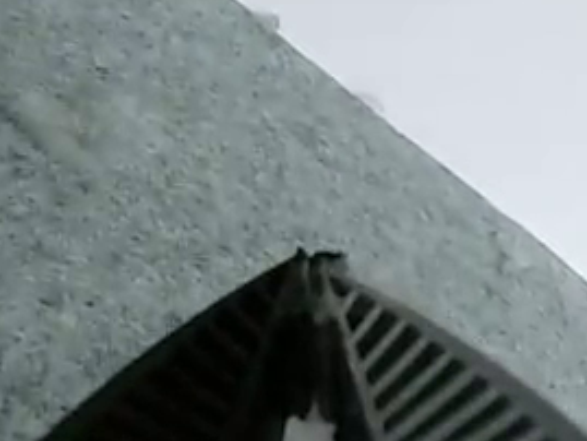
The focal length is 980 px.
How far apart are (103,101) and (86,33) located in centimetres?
3.4

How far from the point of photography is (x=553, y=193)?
482 millimetres

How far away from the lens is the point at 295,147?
0.406 m

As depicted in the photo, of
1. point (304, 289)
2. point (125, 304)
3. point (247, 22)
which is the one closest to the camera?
point (304, 289)

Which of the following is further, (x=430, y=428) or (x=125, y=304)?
(x=125, y=304)

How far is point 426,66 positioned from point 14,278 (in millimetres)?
251

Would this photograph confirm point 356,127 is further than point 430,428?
Yes

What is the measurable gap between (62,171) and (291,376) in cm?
20.4

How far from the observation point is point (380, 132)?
46.5 cm

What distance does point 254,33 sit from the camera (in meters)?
0.446

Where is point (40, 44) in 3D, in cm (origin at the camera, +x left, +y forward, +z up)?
(8.7, 34.4, 6.1)

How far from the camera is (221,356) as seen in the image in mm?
114

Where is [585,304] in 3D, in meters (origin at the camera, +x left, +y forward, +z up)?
(-0.145, 0.484, -0.042)

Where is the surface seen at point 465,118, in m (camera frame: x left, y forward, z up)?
(-0.084, 0.472, 0.049)

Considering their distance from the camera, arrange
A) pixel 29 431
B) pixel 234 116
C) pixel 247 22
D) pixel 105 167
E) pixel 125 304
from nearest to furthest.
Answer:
1. pixel 29 431
2. pixel 125 304
3. pixel 105 167
4. pixel 234 116
5. pixel 247 22

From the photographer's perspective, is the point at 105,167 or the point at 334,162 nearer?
the point at 105,167

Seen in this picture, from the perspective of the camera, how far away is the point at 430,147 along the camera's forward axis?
0.481m

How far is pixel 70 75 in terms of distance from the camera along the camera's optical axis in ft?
1.126

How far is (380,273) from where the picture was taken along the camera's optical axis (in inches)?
15.25

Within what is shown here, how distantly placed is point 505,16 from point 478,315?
138mm

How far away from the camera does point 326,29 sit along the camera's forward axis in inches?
18.21

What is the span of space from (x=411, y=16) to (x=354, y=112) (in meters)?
0.052

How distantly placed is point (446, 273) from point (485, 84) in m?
0.101
